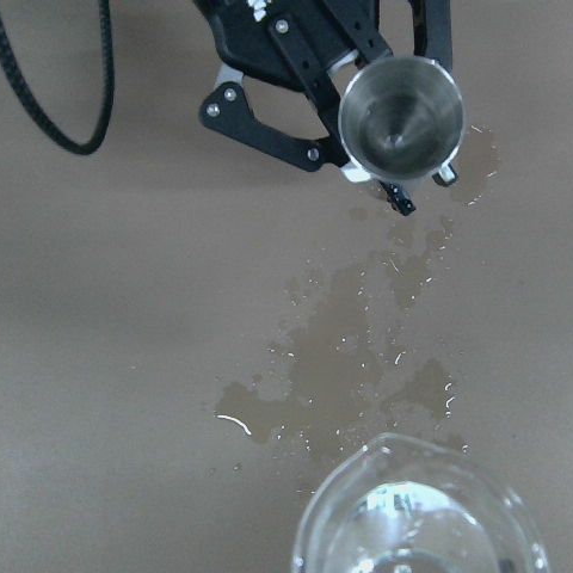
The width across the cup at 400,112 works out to 5 cm.
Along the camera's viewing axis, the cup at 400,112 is 23 cm out.
